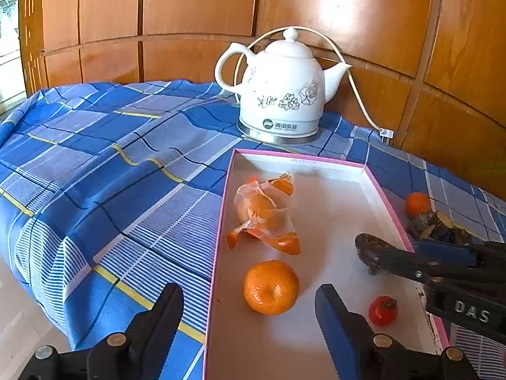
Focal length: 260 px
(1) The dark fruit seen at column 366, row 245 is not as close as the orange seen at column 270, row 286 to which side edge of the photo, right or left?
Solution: Left.
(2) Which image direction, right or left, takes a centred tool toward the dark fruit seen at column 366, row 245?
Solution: Right.
